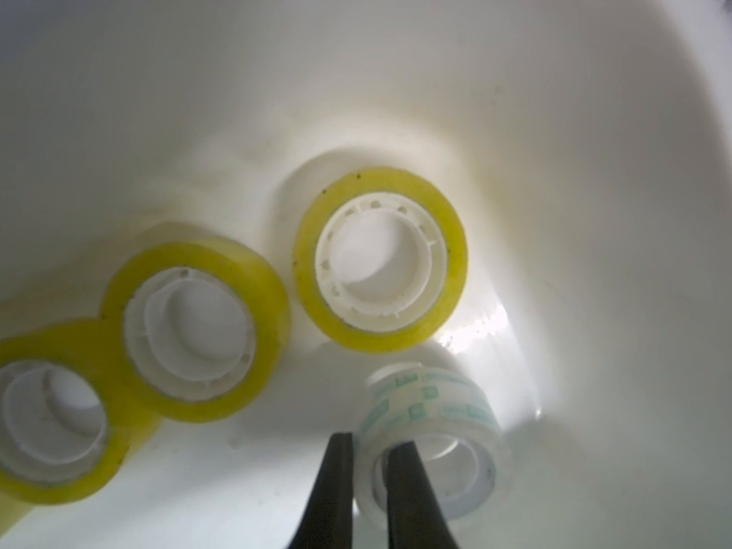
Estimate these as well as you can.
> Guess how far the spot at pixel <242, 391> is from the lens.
about 9.0 centimeters
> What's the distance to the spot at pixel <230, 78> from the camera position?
about 8.9 centimeters
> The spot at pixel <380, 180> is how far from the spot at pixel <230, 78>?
about 5.2 centimeters
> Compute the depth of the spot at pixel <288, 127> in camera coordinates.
about 9.1 centimeters
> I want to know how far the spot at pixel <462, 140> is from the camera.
about 9.4 centimeters
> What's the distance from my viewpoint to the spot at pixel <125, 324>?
about 8.5 centimeters
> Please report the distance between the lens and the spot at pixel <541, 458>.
about 11.8 centimeters
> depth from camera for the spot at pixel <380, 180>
about 8.2 centimeters
